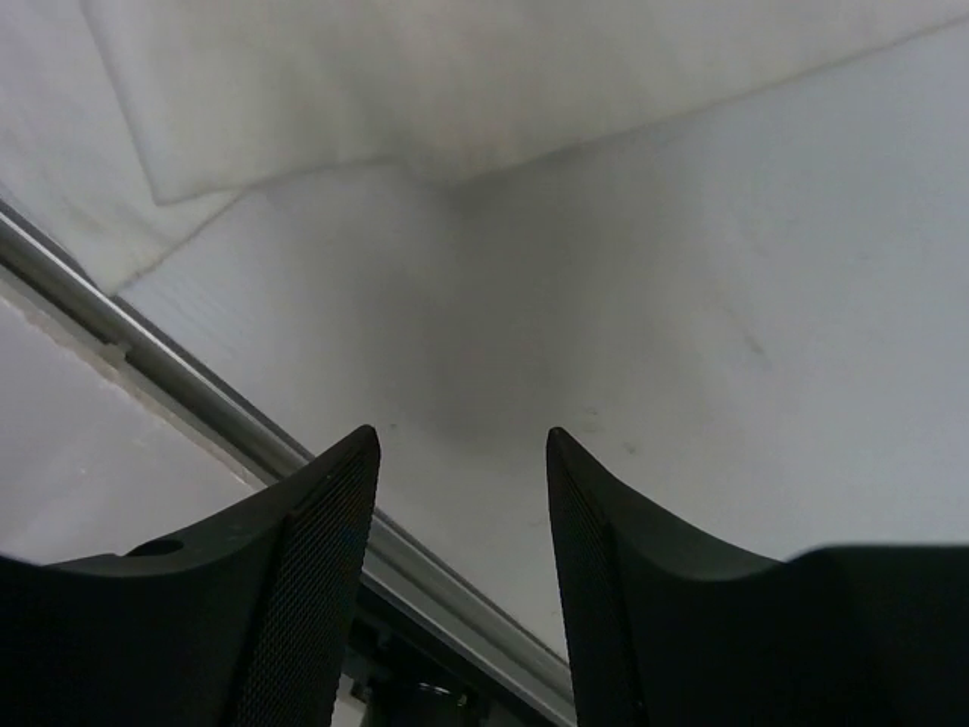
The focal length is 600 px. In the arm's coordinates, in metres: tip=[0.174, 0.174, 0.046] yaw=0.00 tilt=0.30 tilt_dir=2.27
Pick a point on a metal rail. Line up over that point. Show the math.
Metal rail: pixel (183, 365)
Where the gripper would land: (488, 354)
Error right in the picture ≈ -0.111 m
Error up in the picture ≈ -0.024 m
Picture right, in the arm's axes = (cos(yaw), sin(yaw)) = (cos(0.00), sin(0.00)) = (1.000, 0.000)
Picture up, in the arm's axes = (-sin(yaw), cos(yaw)) = (0.000, 1.000)
Move = error right × picture right + error up × picture up = -0.111 × (1.000, 0.000) + (-0.024) × (0.000, 1.000) = (-0.111, -0.024) m
Target = tip + move = (0.174, 0.174) + (-0.111, -0.024) = (0.063, 0.150) m
Distance to move = √((-0.111)² + (-0.024)²) = 0.114 m
Already lined up (within 0.02 m)? 0.114 ≥ 0.02, so no
